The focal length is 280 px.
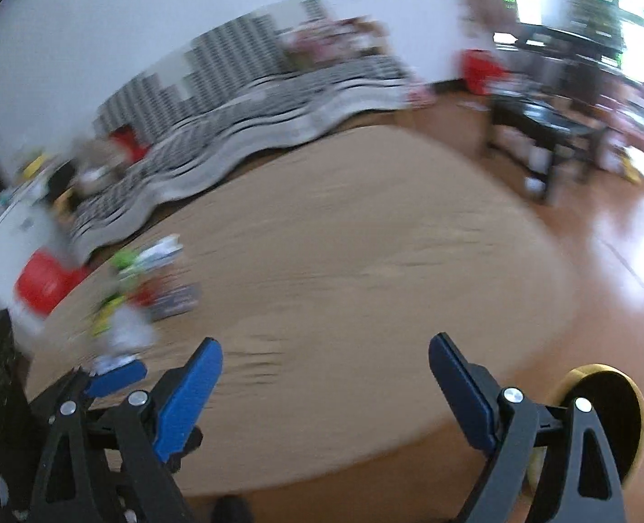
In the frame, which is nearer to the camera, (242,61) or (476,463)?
(476,463)

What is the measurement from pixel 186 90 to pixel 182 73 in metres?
0.108

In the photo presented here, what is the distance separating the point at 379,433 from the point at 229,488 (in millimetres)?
143

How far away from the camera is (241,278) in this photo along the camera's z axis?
34.2 cm

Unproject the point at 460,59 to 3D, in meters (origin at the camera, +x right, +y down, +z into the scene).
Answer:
(1.001, -1.484, 1.456)

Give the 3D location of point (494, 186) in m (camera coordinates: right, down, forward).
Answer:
(0.224, -0.099, 0.305)

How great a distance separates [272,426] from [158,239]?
17.99 inches

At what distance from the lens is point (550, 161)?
664 millimetres

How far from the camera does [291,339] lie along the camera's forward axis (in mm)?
261

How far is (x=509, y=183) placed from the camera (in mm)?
877

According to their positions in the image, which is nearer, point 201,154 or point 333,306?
point 333,306

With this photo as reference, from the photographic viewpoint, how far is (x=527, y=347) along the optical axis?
0.578 feet

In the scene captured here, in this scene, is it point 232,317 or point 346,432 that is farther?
point 232,317

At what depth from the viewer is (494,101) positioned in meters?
0.828

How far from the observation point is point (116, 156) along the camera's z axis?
988 mm

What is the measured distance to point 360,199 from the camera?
0.368 m

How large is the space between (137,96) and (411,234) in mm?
1604

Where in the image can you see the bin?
[597, 369]
